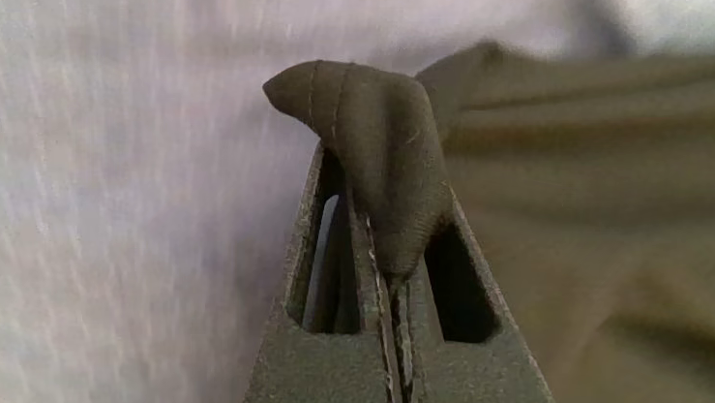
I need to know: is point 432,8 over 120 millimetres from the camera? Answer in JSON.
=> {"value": true}
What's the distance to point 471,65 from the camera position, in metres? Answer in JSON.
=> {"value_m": 0.158}
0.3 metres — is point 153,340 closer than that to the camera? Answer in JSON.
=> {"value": true}
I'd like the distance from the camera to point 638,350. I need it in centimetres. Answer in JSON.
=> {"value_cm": 19.1}
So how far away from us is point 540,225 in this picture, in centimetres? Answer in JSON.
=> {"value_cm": 17.9}
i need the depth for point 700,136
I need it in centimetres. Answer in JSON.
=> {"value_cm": 19.2}
